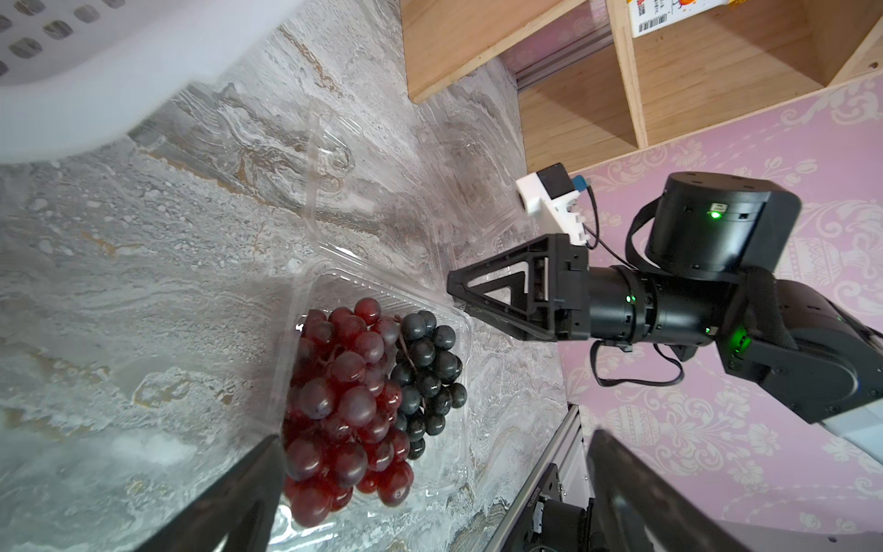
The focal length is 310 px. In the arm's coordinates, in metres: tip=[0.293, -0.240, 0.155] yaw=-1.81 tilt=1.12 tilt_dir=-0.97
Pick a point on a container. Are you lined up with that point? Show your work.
Container: pixel (375, 261)
Going straight down, the gripper lands at: (235, 407)
Offset right in the image ≈ 0.098 m
Offset up in the image ≈ 0.105 m
Image right, in the arm's axes = (cos(yaw), sin(yaw)) = (cos(-1.81), sin(-1.81)) = (-0.237, -0.972)
Image up, in the arm's axes = (-sin(yaw), cos(yaw)) = (0.972, -0.237)
Move = offset right * image right + offset up * image up = 0.098 * (-0.237, -0.972) + 0.105 * (0.972, -0.237) = (0.079, -0.120) m
Goal = tip + move = (0.293, -0.240) + (0.079, -0.120) = (0.372, -0.360) m
Distance to move = sqrt(0.079^2 + (-0.120)^2) = 0.144 m
Lined up (within 0.02 m)? 0.144 >= 0.02, so no
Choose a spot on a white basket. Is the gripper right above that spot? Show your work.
White basket: pixel (71, 83)
Going straight down, the gripper lands at: (235, 407)
Offset right in the image ≈ -0.088 m
Offset up in the image ≈ 0.081 m
Image right, in the arm's axes = (cos(yaw), sin(yaw)) = (cos(-1.81), sin(-1.81)) = (-0.237, -0.972)
Image up, in the arm's axes = (-sin(yaw), cos(yaw)) = (0.972, -0.237)
Move = offset right * image right + offset up * image up = -0.088 * (-0.237, -0.972) + 0.081 * (0.972, -0.237) = (0.100, 0.066) m
Goal = tip + move = (0.293, -0.240) + (0.100, 0.066) = (0.393, -0.174) m
Distance to move = sqrt(0.100^2 + 0.066^2) = 0.120 m
Lined up (within 0.02 m)? 0.120 >= 0.02, so no
